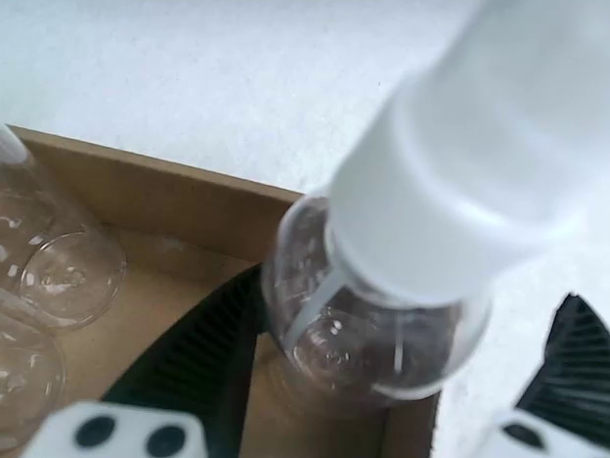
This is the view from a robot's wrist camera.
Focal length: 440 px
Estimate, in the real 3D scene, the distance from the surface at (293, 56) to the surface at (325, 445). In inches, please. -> ~7.4 in
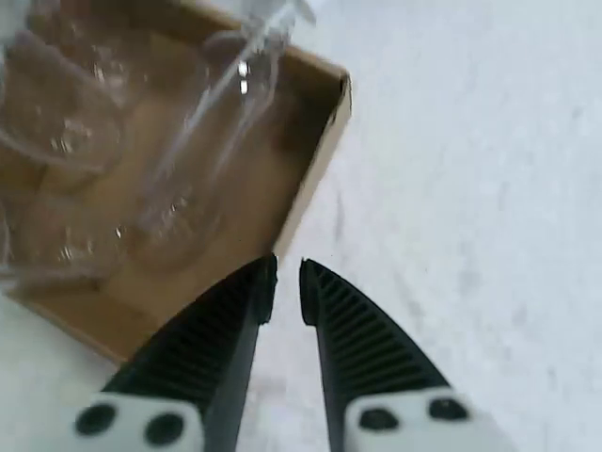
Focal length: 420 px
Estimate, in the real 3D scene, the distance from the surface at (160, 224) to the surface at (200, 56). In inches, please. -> ~4.0 in
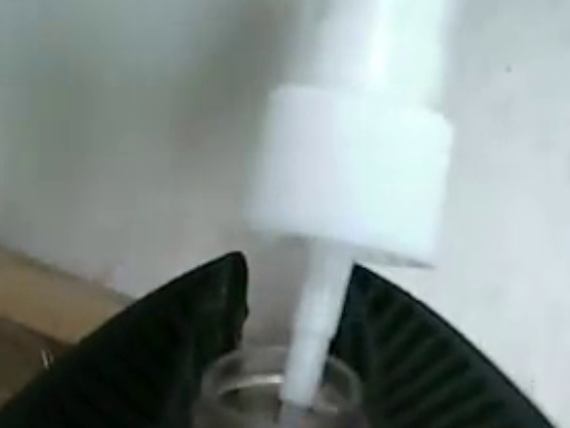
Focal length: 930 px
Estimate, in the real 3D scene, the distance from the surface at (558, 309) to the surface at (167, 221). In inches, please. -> ~3.1 in
